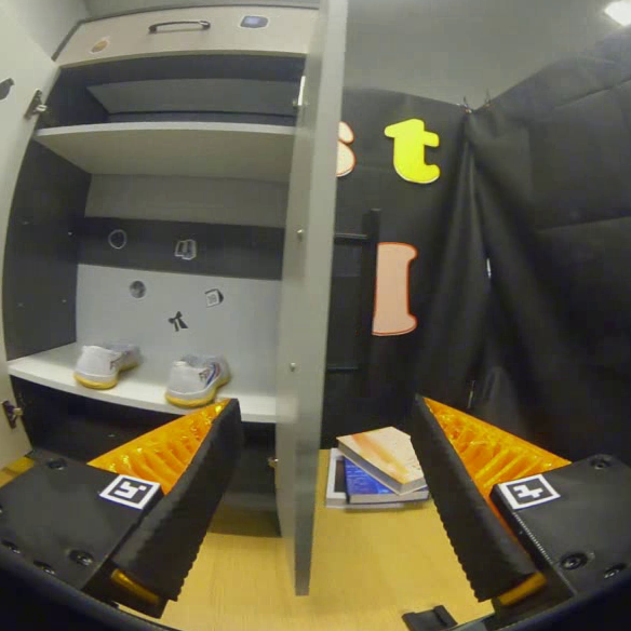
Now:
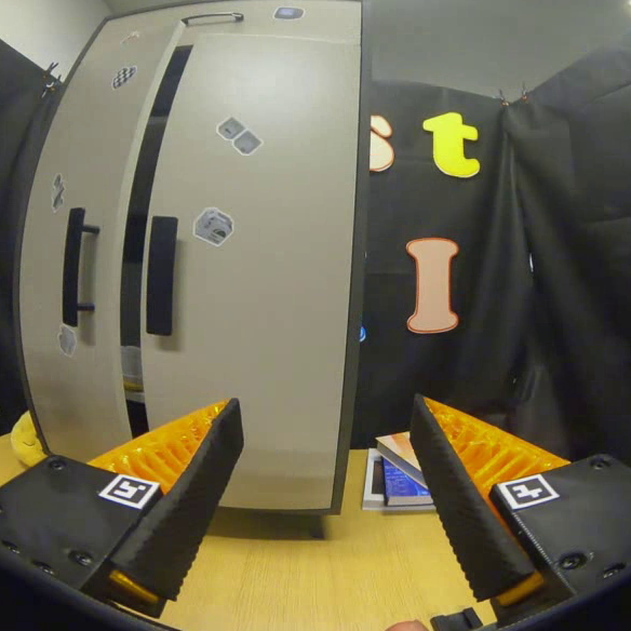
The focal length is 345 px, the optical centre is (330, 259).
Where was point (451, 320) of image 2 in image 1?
[409, 323]
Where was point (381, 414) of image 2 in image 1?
[341, 414]
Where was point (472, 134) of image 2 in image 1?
[433, 141]
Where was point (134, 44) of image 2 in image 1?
[103, 49]
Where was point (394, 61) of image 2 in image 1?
[360, 68]
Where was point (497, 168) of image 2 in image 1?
[457, 174]
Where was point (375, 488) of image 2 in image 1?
[337, 487]
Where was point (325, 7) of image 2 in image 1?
[289, 15]
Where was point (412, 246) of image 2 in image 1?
[370, 251]
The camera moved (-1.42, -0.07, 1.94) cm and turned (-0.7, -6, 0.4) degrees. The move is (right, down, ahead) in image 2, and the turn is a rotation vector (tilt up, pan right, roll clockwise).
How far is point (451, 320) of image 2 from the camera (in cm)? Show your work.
Same point in image 1: (409, 323)
Lens distortion: too large to triangulate
Estimated depth: about 99.7 cm
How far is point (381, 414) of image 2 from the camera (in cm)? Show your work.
Same point in image 1: (341, 414)
Lens distortion: too large to triangulate
Estimated depth: about 94.5 cm
